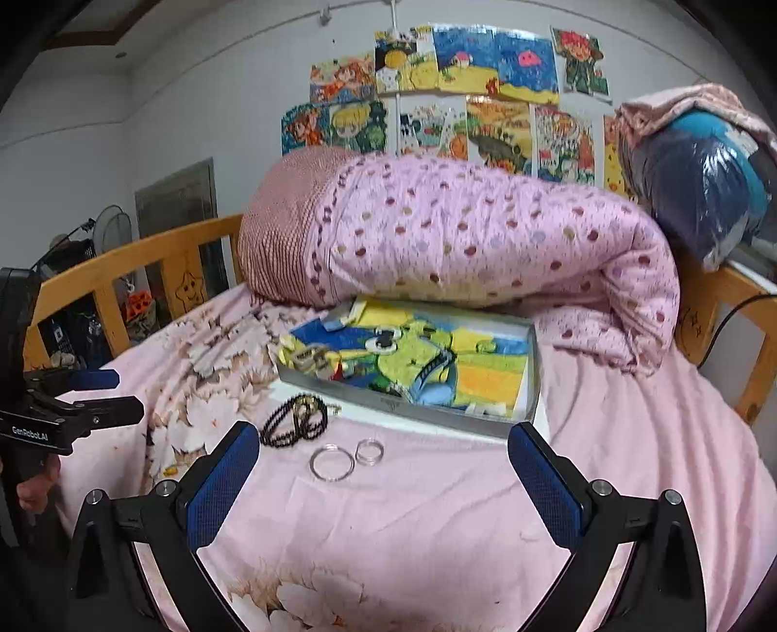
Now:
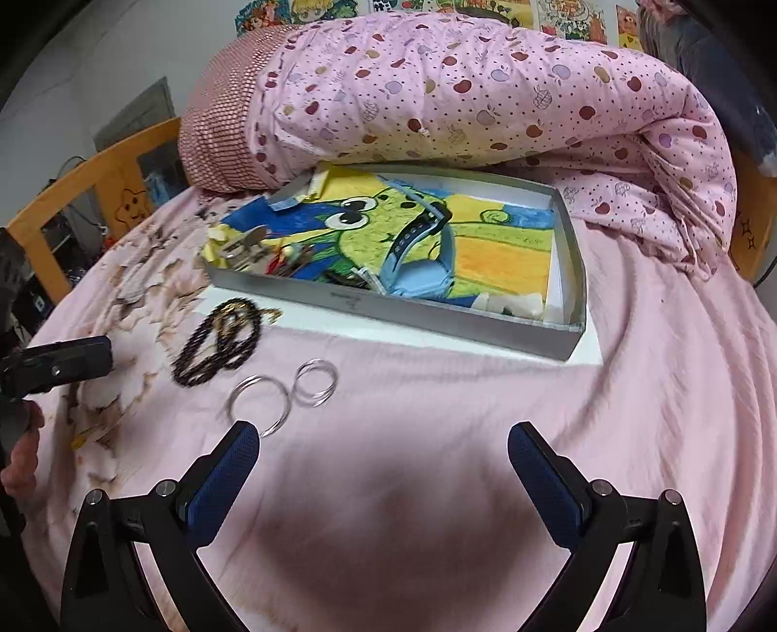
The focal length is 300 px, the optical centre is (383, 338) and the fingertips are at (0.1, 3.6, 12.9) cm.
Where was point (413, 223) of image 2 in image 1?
[433, 359]
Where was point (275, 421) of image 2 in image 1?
[344, 472]
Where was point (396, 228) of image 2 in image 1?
[417, 355]
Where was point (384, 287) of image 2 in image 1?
[412, 398]
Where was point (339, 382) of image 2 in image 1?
[384, 452]
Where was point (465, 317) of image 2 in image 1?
[461, 417]
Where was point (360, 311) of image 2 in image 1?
[397, 412]
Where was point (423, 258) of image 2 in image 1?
[437, 380]
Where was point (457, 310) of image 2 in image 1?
[456, 413]
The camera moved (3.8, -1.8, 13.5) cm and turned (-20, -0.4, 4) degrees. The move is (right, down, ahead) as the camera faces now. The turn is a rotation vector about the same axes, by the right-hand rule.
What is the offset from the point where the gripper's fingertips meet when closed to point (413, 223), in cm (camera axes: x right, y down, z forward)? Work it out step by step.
In image 1: (433, 359)
Lens distortion: too large to triangulate
Estimated depth ≈ 20.1 cm
Right of the camera ≈ 2.1 cm
Down from the camera ≈ -8.2 cm
From the fingertips = (right, down, depth) - fingertips = (2.1, -8.2, 20.1) - (0.1, 3.6, 12.9) = (2.0, -11.8, 7.2) cm
Would closing now pinch that exact spot? no
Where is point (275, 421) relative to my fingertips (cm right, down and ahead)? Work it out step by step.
In image 1: (344, 472)
Lens distortion: too large to triangulate
Estimated depth ≈ 17.4 cm
Right of the camera ≈ -6.8 cm
Down from the camera ≈ 5.2 cm
From the fingertips = (right, down, depth) - fingertips = (-6.8, 5.2, 17.4) - (0.1, 3.6, 12.9) = (-6.9, 1.6, 4.5) cm
Would closing now pinch that exact spot? no
